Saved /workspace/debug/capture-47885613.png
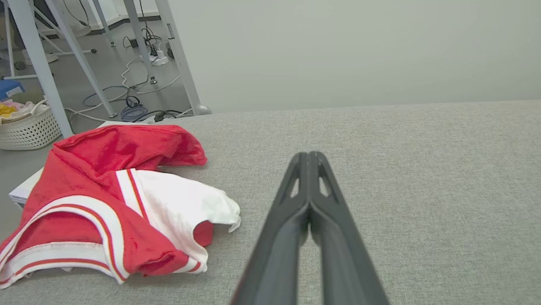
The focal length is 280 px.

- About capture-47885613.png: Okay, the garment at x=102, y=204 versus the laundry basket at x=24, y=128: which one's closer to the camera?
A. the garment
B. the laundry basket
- A
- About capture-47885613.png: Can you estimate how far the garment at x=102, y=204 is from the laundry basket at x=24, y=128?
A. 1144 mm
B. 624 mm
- A
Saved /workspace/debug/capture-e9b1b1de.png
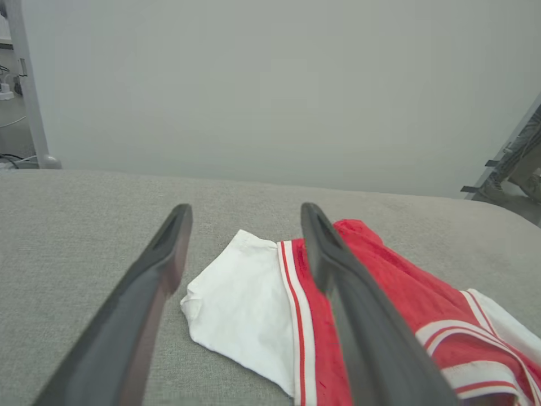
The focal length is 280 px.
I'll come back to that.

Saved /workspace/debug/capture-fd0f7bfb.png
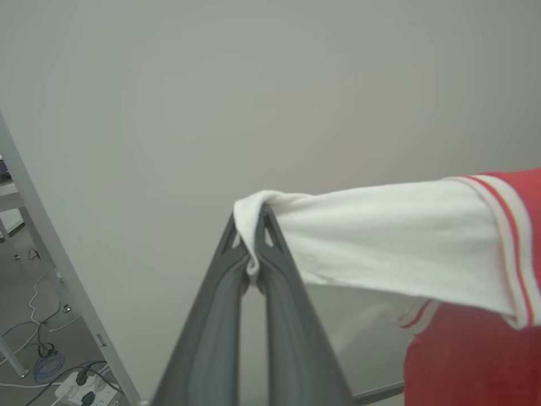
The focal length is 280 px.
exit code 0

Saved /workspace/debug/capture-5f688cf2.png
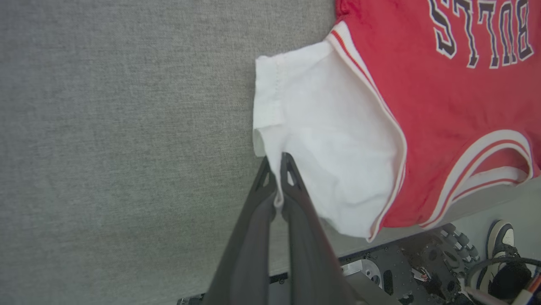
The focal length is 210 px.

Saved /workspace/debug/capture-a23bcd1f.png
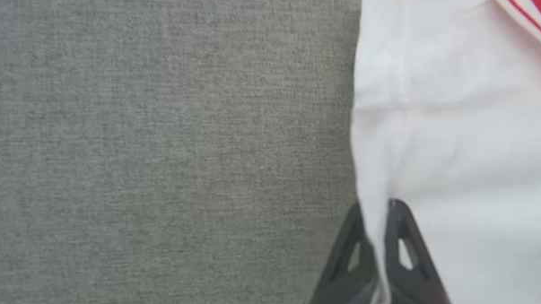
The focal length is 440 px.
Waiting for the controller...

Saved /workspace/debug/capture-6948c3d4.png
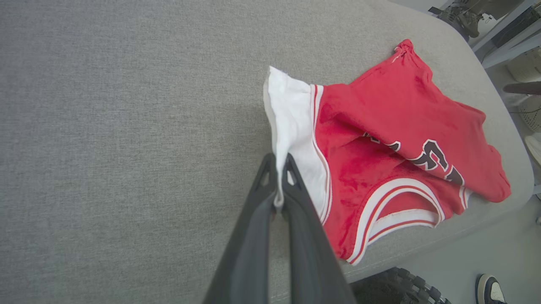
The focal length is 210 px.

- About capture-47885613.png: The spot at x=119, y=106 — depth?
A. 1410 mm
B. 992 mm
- A
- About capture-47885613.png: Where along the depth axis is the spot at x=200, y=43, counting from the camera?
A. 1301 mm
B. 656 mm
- B
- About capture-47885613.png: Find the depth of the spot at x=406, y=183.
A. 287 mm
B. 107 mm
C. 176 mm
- A
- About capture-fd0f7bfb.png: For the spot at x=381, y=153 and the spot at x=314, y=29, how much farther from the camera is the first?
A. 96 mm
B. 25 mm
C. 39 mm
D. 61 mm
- A
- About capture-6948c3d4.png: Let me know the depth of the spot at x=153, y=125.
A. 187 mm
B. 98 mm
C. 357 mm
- A
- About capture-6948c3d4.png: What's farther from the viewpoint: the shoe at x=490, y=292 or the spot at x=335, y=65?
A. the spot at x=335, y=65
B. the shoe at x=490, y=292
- B
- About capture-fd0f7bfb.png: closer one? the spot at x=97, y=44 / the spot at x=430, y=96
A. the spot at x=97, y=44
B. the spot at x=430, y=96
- A
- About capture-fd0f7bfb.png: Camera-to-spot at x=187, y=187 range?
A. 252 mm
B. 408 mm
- B
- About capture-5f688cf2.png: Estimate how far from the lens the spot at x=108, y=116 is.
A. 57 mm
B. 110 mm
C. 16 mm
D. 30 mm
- B
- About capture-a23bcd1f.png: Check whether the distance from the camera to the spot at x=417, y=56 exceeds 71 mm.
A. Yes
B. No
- A
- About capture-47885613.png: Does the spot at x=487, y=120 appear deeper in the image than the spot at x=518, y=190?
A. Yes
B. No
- A
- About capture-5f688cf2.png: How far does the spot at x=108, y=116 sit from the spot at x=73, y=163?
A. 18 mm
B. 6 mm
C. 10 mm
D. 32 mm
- D
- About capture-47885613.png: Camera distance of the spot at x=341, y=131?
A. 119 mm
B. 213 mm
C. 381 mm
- C
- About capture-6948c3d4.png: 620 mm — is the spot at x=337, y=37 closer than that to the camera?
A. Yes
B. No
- A
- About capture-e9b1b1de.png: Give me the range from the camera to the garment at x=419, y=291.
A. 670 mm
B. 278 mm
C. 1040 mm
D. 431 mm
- B
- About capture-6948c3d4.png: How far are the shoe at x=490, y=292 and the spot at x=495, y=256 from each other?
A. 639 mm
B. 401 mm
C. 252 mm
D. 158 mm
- D
